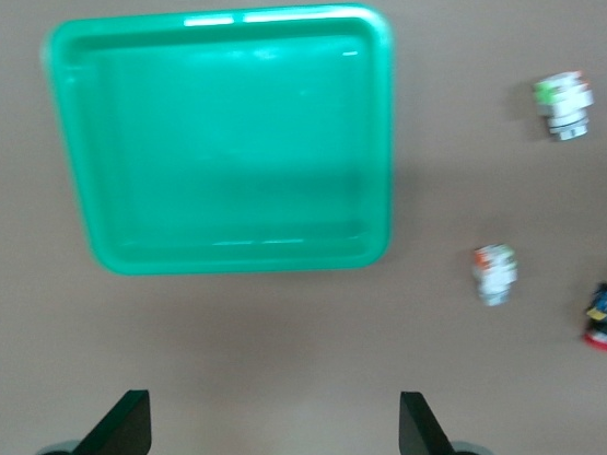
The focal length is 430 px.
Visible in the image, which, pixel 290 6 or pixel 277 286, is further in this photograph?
pixel 277 286

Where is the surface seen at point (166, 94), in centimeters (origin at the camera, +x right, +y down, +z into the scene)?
(-14.2, -13.8, 44.3)

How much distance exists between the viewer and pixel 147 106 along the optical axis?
1.468 ft

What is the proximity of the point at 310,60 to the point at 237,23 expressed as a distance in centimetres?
7.7

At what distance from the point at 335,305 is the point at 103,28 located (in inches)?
15.18

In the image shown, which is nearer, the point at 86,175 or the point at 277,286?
the point at 86,175

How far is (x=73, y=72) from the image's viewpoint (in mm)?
427

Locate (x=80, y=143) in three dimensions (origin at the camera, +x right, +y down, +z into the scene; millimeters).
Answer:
(-232, -87, 440)

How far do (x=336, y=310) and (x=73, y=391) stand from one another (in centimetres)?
38.7

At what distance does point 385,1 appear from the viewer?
1.340 ft

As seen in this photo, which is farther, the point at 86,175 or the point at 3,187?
the point at 3,187

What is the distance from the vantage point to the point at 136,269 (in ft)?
1.571

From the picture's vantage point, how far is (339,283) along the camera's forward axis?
513 millimetres

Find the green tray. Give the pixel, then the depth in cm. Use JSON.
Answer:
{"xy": [230, 19], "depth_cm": 40.6}

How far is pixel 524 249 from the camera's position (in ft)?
1.615

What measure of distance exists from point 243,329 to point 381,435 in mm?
258

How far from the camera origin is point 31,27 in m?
0.422

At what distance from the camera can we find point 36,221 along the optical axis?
0.494 m
